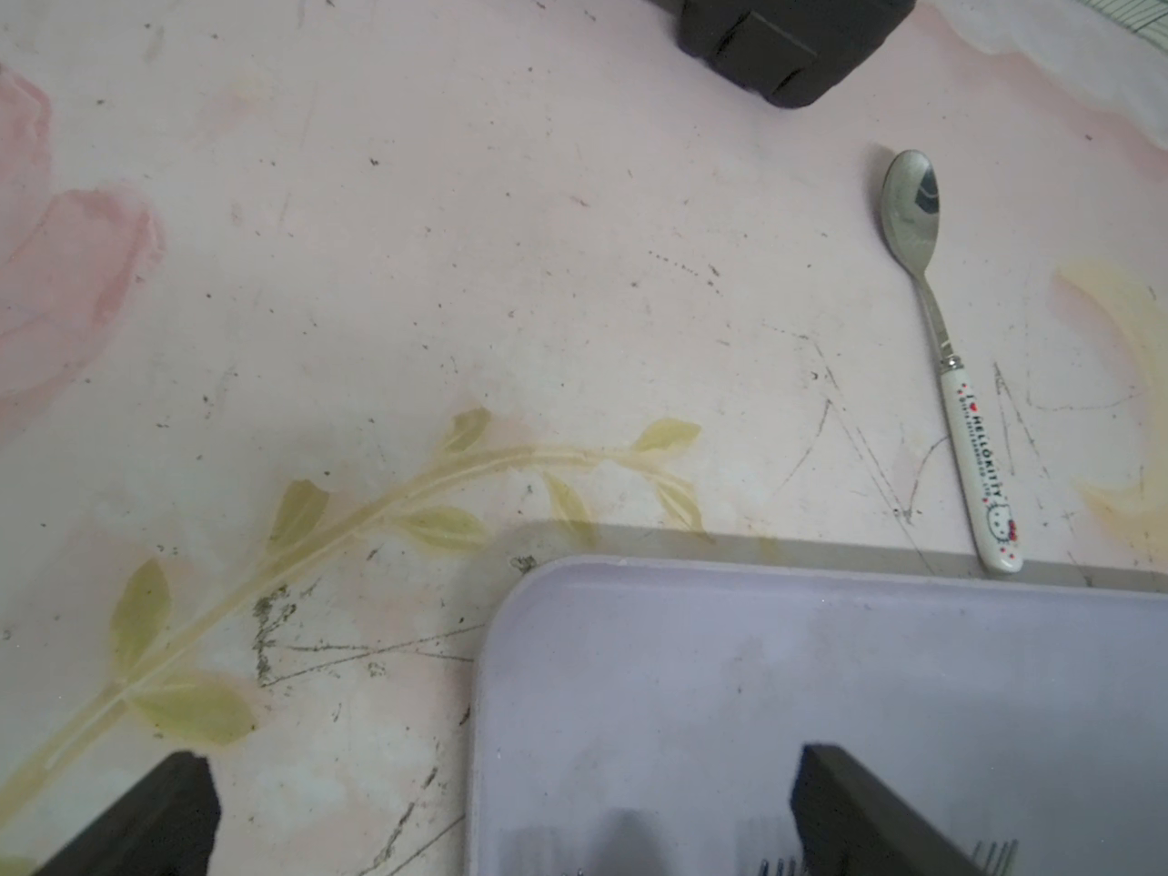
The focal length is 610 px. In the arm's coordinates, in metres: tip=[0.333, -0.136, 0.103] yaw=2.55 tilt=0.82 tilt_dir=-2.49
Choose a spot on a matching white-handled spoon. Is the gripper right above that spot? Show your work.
Matching white-handled spoon: pixel (964, 396)
Spot straight below the gripper: (408, 718)
Offset right in the picture ≈ 0.233 m
Offset up in the picture ≈ 0.113 m
Picture right, in the arm's axes = (cos(yaw), sin(yaw)) = (cos(2.55), sin(2.55)) = (-0.830, 0.558)
Picture up, in the arm's axes = (-sin(yaw), cos(yaw)) = (-0.558, -0.830)
Move = offset right × picture right + offset up × picture up = 0.233 × (-0.830, 0.558) + 0.113 × (-0.558, -0.830) = (-0.256, 0.036) m
Goal = tip + move = (0.333, -0.136) + (-0.256, 0.036) = (0.077, -0.100) m
Length of the move = √((-0.256)² + 0.036²) = 0.259 m
Lined up (within 0.02 m)? 0.259 ≥ 0.02, so no
